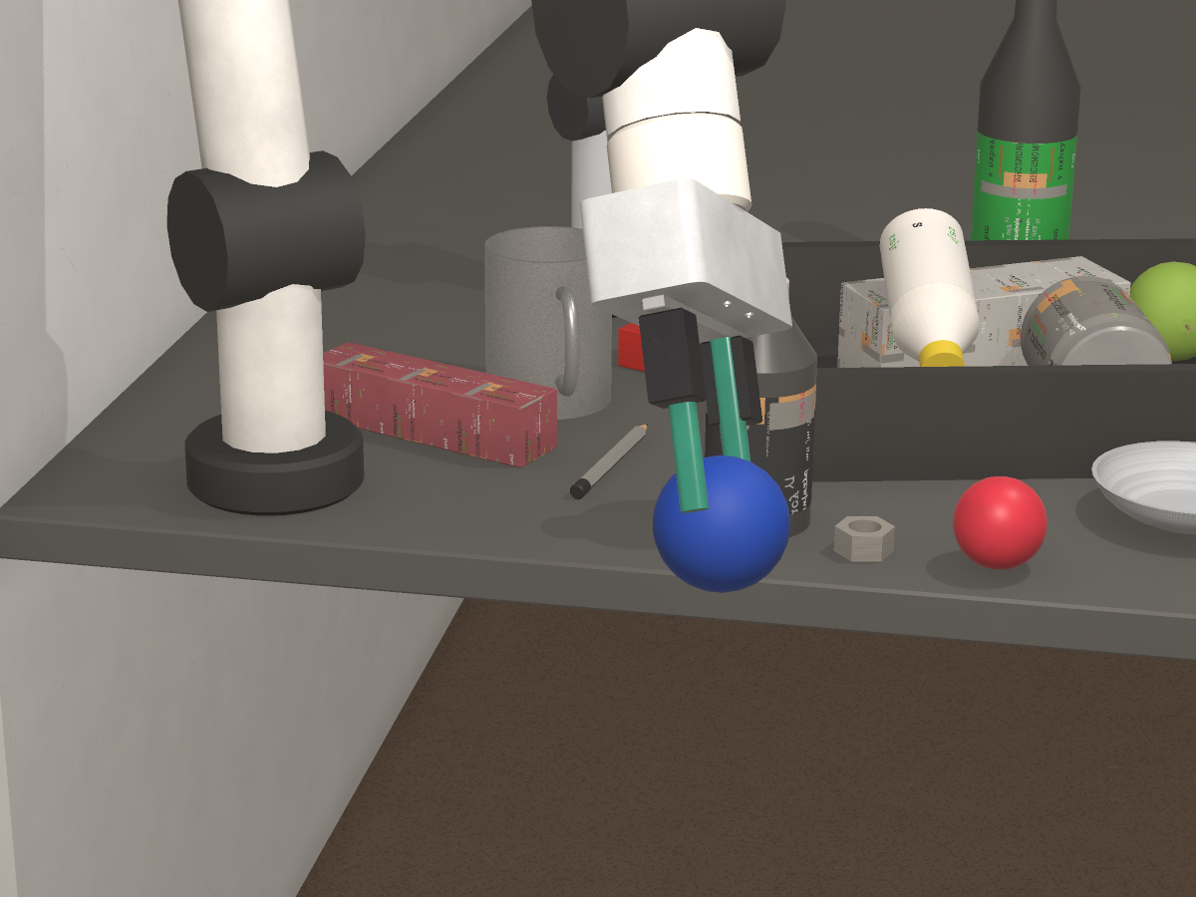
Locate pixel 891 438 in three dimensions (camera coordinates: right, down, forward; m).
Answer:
(0.193, -0.007, 1.668)

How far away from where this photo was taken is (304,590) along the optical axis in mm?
2329

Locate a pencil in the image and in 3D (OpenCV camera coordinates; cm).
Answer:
(607, 461), at (0.6, 0.9, 168.3)

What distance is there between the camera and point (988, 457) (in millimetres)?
1677

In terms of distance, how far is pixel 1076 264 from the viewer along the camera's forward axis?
1894 millimetres

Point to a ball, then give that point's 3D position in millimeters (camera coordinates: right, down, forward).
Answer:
(1000,522), at (240, 44, 1513)

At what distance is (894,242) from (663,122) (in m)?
0.593

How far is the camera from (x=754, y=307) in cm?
124.6

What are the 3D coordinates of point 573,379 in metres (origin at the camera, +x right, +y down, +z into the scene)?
(-0.017, -0.047, 1.737)

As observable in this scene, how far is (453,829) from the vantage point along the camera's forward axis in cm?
249.4

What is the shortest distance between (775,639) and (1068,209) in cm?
104.4

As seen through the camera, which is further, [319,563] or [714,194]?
[319,563]

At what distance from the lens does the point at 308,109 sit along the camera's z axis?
222.9 centimetres

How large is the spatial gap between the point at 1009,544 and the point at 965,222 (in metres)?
0.783

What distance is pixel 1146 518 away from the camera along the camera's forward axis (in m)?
1.581

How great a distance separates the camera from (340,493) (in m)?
1.630

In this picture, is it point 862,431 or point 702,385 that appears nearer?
point 702,385

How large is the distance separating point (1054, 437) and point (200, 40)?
60.8 centimetres
